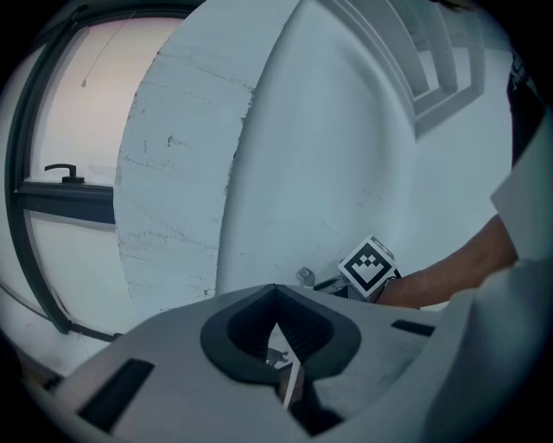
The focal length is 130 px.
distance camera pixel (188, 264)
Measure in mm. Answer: 118mm.
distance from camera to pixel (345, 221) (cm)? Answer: 29.4cm.
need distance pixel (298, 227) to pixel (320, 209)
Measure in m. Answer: 0.056m.
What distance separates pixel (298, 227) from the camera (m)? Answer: 0.229m.
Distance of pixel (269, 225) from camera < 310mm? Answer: Yes.
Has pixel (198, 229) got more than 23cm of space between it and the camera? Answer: No.
